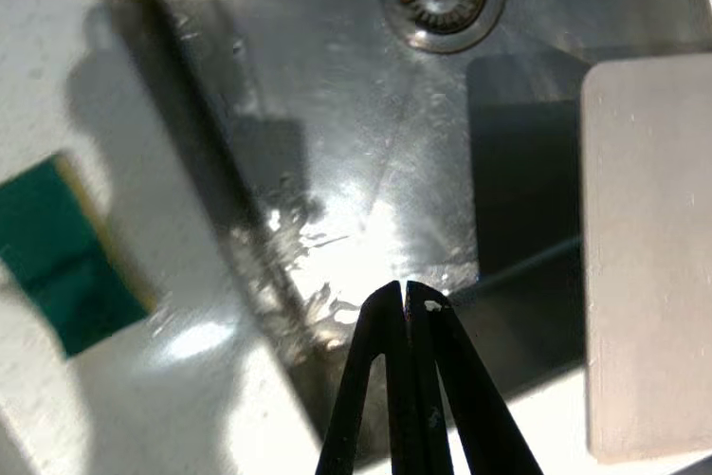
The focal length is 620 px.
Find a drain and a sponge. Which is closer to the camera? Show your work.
Drain: pixel (441, 4), depth ≈ 55.4 cm
Sponge: pixel (32, 215), depth ≈ 31.6 cm
Comparison: 31.6 < 55.4
Closer to the camera: sponge
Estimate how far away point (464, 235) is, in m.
0.59
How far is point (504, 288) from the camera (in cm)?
58.8
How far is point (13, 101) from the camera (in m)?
0.32
